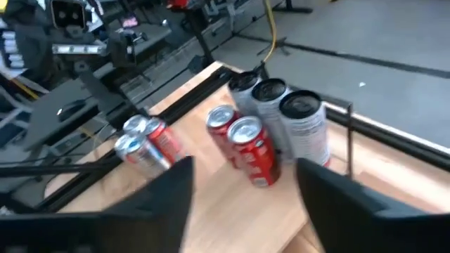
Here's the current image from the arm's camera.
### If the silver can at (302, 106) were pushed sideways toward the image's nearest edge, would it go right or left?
right

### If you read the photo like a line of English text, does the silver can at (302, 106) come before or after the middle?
after

